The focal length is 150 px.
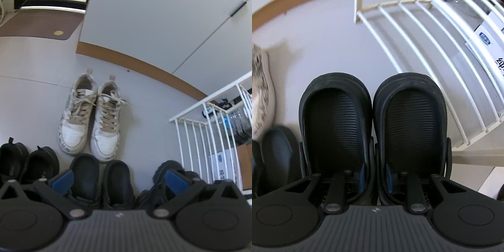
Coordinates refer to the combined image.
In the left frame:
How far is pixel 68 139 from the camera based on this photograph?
0.414m

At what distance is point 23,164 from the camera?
1.044ft

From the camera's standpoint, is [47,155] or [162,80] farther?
[162,80]

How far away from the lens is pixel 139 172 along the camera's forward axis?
1.714ft

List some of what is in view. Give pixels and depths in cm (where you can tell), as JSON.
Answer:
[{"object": "white wire rack", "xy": [223, 123]}, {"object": "brown baseboard", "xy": [139, 64], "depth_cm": 66.6}, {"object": "brown mat", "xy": [37, 29], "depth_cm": 59.6}]

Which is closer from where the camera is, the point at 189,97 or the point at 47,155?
the point at 47,155

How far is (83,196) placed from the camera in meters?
0.382

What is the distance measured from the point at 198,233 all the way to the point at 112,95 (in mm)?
472

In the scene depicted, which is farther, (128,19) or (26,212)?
(128,19)

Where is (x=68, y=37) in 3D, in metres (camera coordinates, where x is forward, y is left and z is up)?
(0.652, 0.317, 0.514)

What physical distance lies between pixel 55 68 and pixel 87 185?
501 mm

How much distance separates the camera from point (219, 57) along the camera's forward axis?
0.522m

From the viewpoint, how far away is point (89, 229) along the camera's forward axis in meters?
0.044

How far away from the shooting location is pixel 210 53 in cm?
51.6

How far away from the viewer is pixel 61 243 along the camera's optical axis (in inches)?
1.33

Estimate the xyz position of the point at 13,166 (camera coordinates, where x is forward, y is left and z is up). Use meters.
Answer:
(0.322, 0.341, -0.117)

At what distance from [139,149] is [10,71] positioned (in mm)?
673

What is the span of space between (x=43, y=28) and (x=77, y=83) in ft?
1.917
